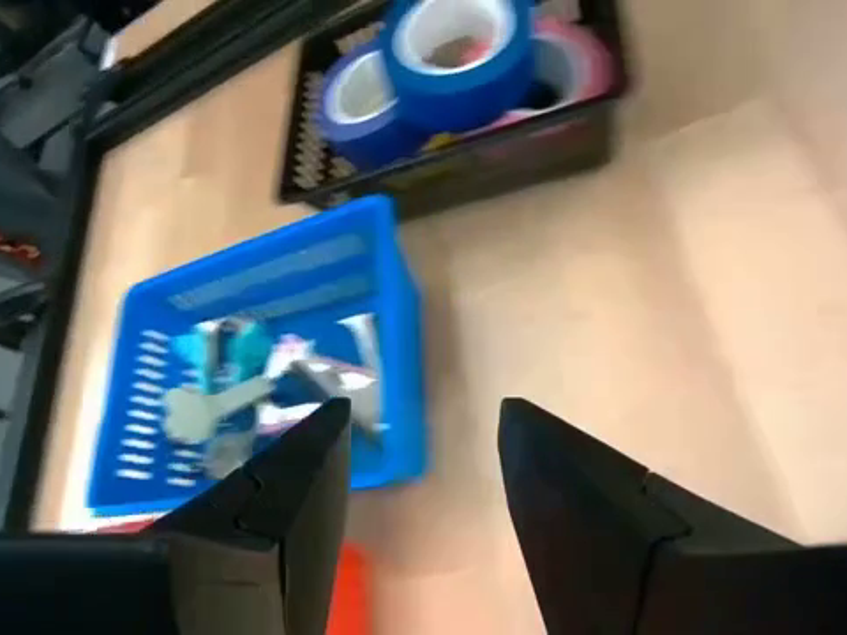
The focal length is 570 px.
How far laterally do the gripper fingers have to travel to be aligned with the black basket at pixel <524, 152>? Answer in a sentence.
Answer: The lateral offset of the black basket at pixel <524, 152> from the gripper fingertips is 53 mm to the right.
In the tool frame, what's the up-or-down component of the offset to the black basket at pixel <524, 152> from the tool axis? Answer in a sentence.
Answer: For the arm to point straight at the black basket at pixel <524, 152>, its up/down shift in the gripper's own frame is 41 mm up.
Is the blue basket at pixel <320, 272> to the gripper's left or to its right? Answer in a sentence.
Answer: From the hand's current position, the blue basket at pixel <320, 272> is to the left.
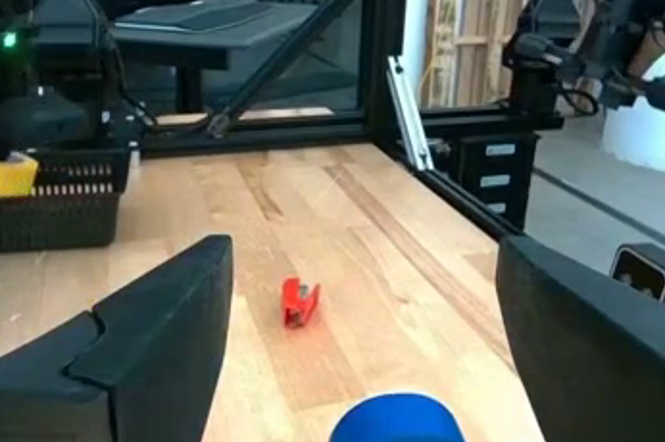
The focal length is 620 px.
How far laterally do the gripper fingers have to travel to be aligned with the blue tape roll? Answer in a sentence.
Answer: The lateral offset of the blue tape roll from the gripper fingertips is 30 mm to the right.
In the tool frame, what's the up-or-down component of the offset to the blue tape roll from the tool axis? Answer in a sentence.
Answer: For the arm to point straight at the blue tape roll, its up/down shift in the gripper's own frame is 144 mm down.
